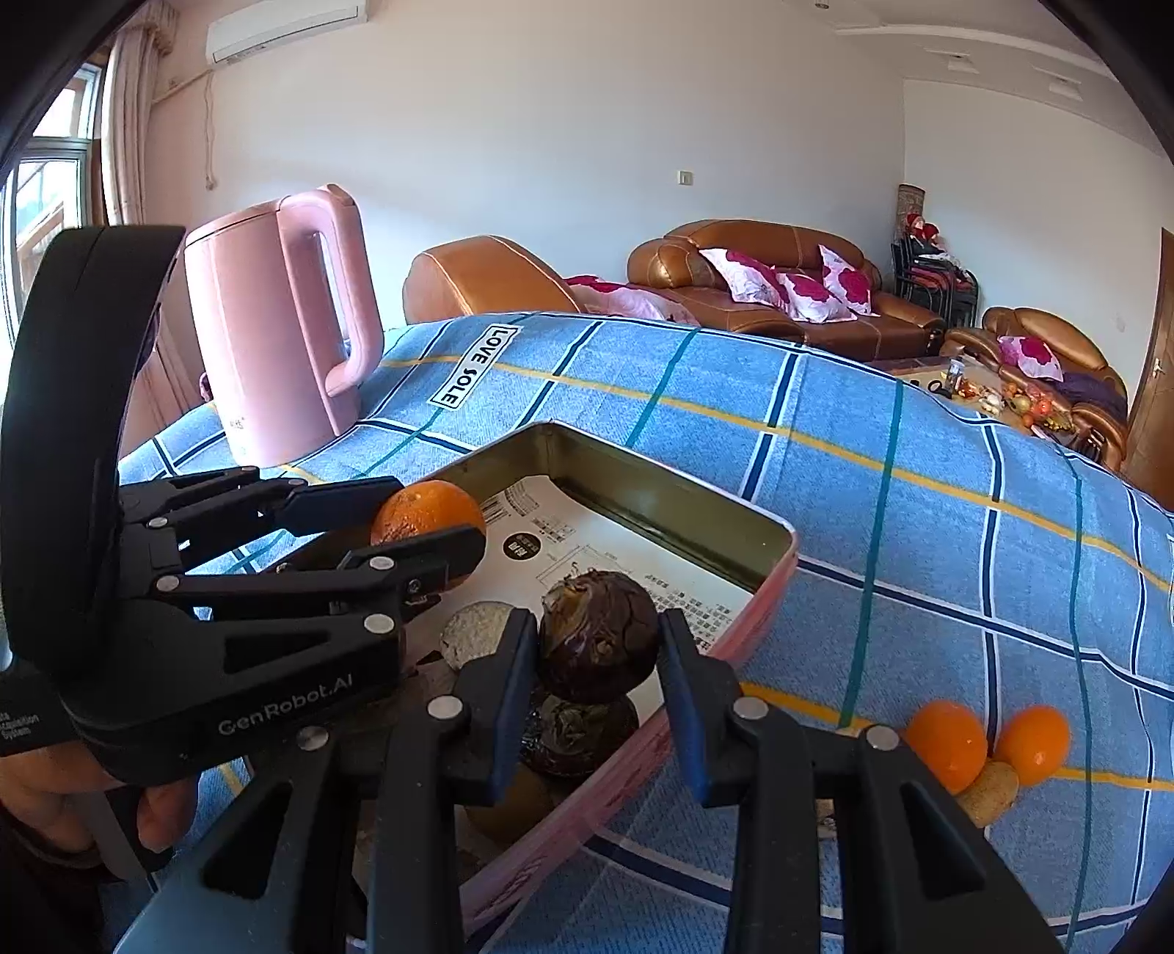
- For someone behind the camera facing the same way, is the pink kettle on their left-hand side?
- yes
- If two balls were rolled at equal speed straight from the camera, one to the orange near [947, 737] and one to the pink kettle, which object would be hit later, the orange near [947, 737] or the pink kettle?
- the pink kettle
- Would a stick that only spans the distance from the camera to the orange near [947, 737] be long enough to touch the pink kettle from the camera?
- no
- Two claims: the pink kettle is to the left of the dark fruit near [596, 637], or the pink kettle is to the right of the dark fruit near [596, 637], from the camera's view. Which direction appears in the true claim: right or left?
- left
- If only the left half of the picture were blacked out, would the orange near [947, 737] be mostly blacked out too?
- no
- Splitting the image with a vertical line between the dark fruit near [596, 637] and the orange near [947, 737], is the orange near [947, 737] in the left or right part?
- right
